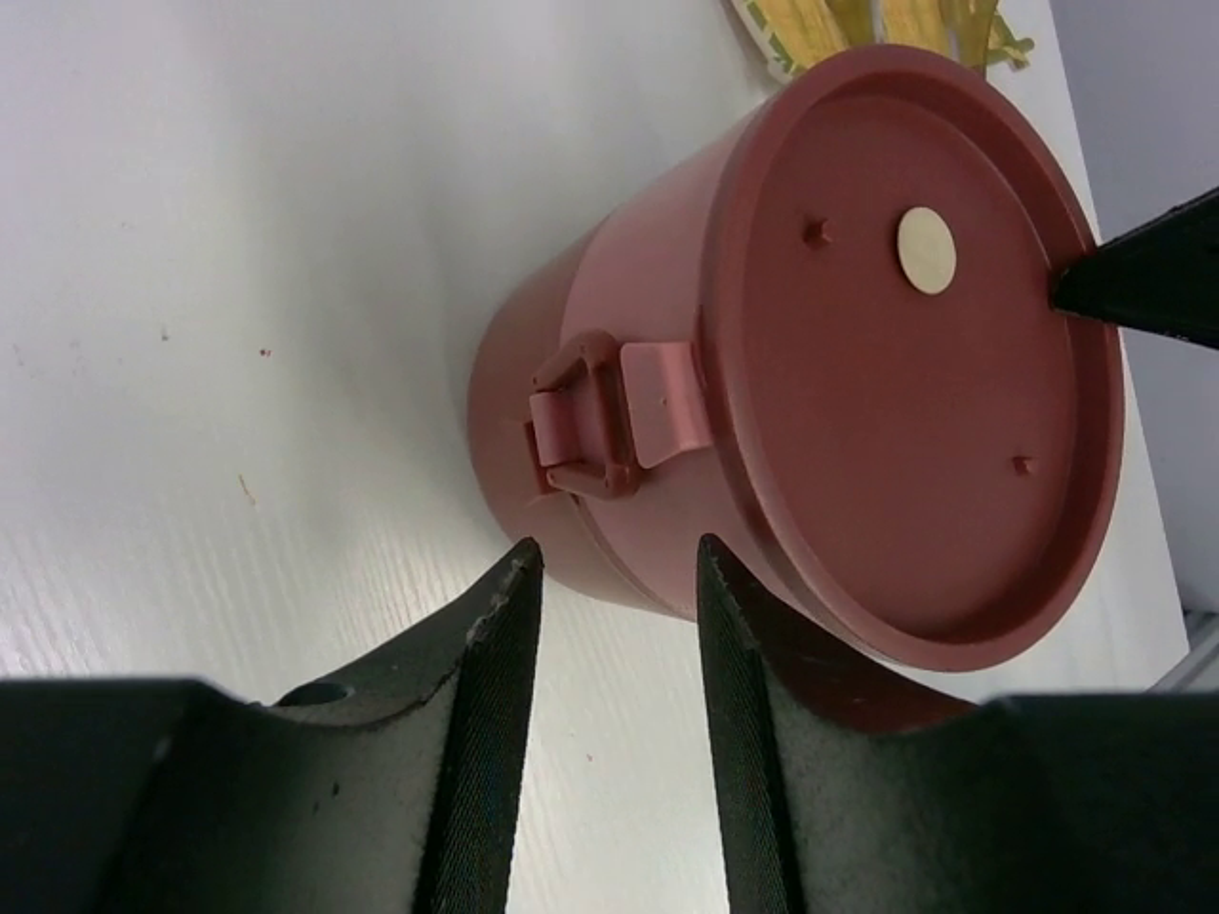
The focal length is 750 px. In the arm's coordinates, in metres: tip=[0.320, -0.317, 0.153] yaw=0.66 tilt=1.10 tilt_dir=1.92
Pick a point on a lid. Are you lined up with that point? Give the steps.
Lid: pixel (920, 419)
Where the gripper would land if lowered vertically: (419, 557)
Offset right in the picture ~ 0.074 m
Offset up in the picture ~ 0.031 m
Picture right, in the arm's axes = (cos(yaw), sin(yaw)) = (cos(0.66), sin(0.66)) = (0.790, 0.613)
Picture up, in the arm's axes = (-sin(yaw), cos(yaw)) = (-0.613, 0.790)
Move = offset right * picture right + offset up * picture up = 0.074 * (0.790, 0.613) + 0.031 * (-0.613, 0.790) = (0.039, 0.070) m
Goal = tip + move = (0.320, -0.317) + (0.039, 0.070) = (0.359, -0.247) m
Length of the move = sqrt(0.039**2 + 0.070**2) = 0.080 m
Lined up (within 0.02 m)? 0.080 >= 0.02, so no
